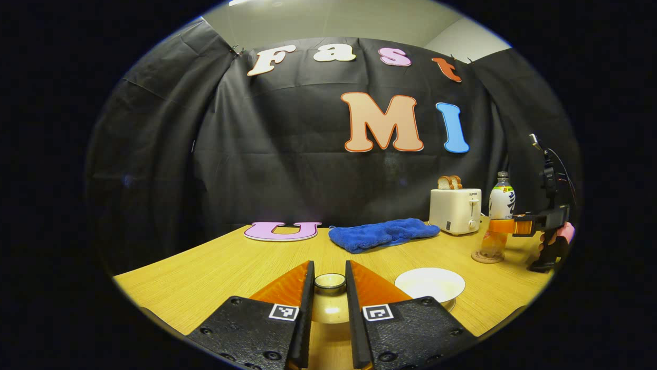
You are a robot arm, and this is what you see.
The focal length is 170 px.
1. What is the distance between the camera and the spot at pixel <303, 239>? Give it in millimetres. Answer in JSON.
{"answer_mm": 496}
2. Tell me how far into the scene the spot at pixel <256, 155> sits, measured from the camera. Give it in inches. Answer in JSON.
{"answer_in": 26.4}
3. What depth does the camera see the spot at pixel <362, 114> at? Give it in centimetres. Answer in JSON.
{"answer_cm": 66.4}
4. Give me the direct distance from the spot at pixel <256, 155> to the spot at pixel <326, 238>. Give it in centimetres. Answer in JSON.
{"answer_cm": 47.9}
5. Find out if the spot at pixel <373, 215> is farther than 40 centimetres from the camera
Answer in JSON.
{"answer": true}
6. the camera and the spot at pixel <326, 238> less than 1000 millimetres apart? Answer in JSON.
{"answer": true}
